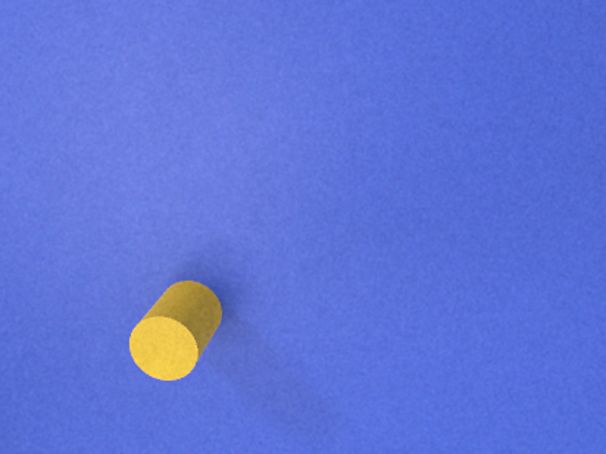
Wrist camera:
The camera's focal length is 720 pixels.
Looking at point 12,359 and point 381,150, what sits nearer the lens is point 381,150.
The range from the camera to the cap at pixel 175,331 is 214 millimeters.
The camera depth at point 389,325 is 236 millimeters.
